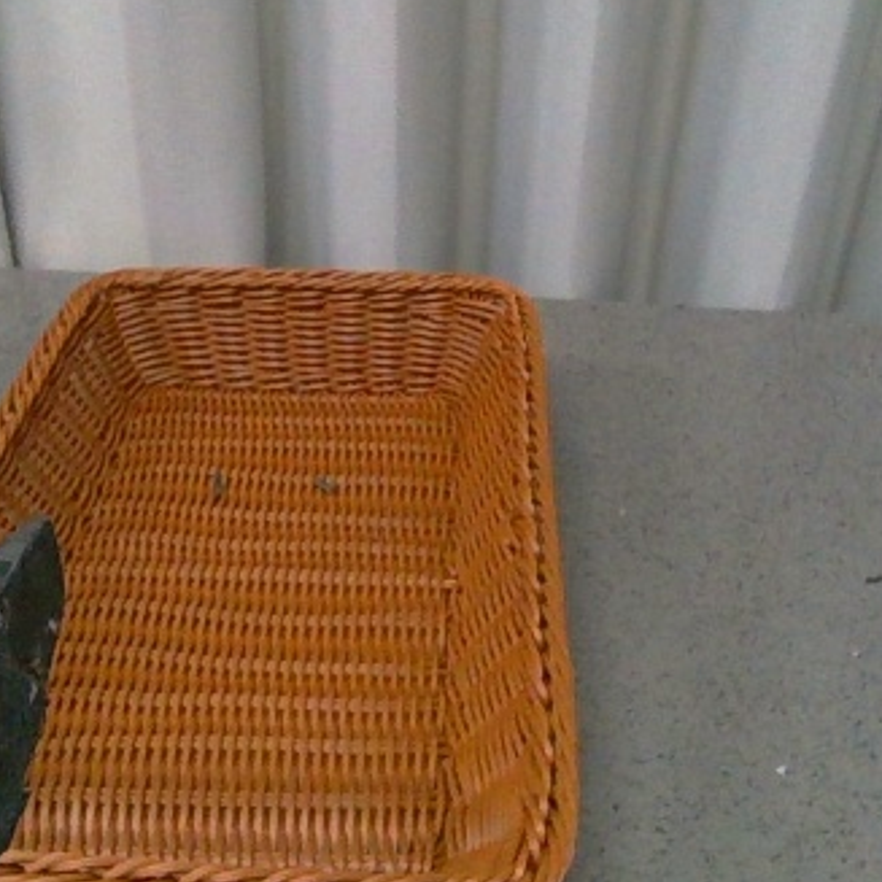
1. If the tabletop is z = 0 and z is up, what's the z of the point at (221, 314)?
5.2 centimeters
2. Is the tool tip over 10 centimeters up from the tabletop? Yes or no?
yes
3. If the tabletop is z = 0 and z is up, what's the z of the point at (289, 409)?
1.6 centimeters
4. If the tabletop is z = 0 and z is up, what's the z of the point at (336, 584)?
1.5 centimeters
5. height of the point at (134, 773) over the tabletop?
1.5 centimeters
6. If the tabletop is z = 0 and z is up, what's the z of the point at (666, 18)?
17.9 centimeters
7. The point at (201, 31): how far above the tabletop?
17.3 centimeters
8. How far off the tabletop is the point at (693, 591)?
0.0 centimeters
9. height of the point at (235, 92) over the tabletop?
13.3 centimeters
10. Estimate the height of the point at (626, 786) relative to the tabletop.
0.0 centimeters
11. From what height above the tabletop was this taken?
34.5 centimeters
